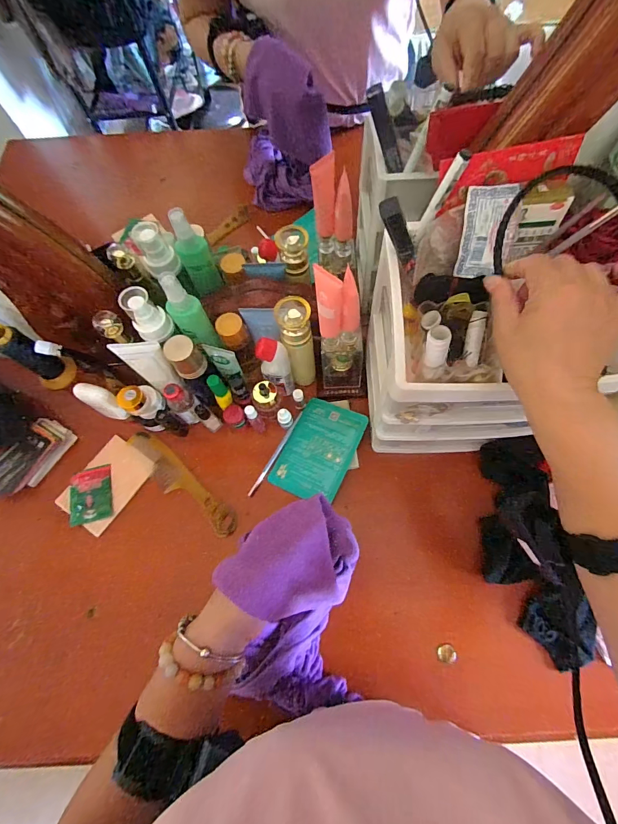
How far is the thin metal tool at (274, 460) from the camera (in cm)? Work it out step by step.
Edges: (302, 413), (249, 497)
Actual size across the line of sight ≈ 15.1 cm
Apparent size = √((302 − 249)² + (497 − 413)²) = 99 px
Focal length ≈ 370 px
Depth = focal length × actual size ÷ apparent size = 370 × 15.1 ÷ 99 = 56.4 cm
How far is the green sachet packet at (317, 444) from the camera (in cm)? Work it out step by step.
Edges: (343, 407), (296, 497)
Actual size across the line of sight ≈ 15.1 cm
Apparent size = √((343 − 296)² + (497 − 407)²) = 102 px
Depth = focal length × actual size ÷ apparent size = 370 × 15.1 ÷ 102 = 54.8 cm
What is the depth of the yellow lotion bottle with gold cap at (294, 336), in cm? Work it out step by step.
Edges: (288, 296), (311, 385)
Actual size across the line of sight ≈ 13.0 cm
Apparent size = √((311 − 288)² + (385 − 296)²) = 92 px
Depth = focal length × actual size ÷ apparent size = 370 × 13.0 ÷ 92 = 52.3 cm
